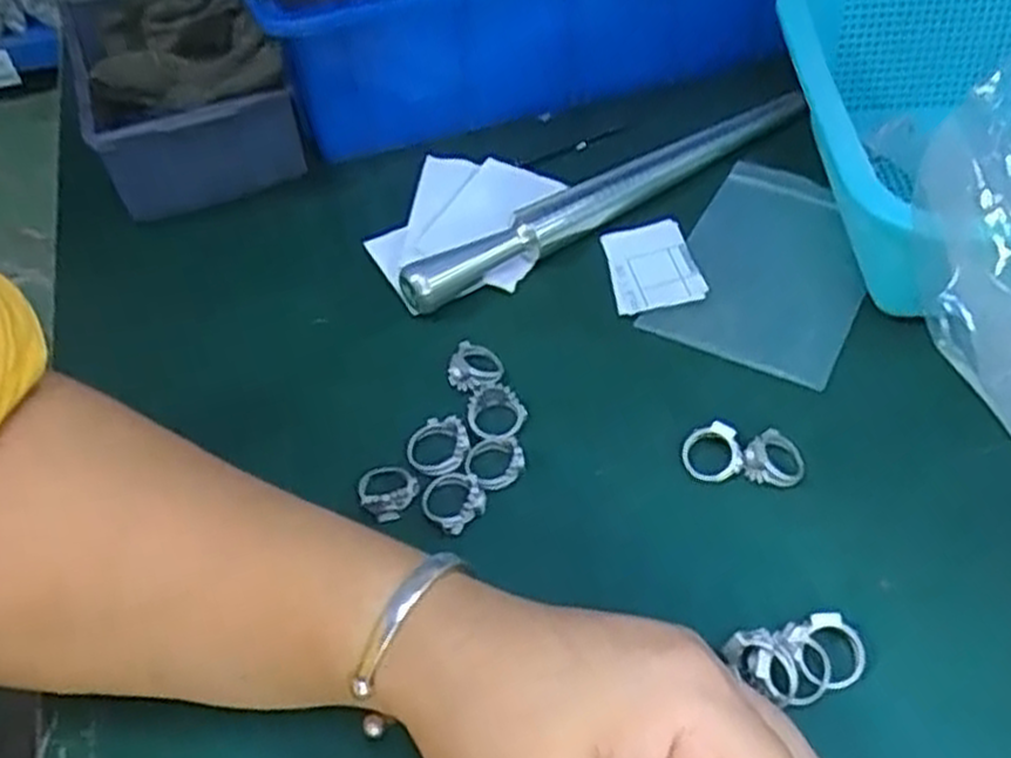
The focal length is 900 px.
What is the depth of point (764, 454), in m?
0.325
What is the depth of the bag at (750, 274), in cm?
40.4
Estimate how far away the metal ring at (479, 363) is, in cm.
36.6
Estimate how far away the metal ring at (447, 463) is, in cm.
34.2
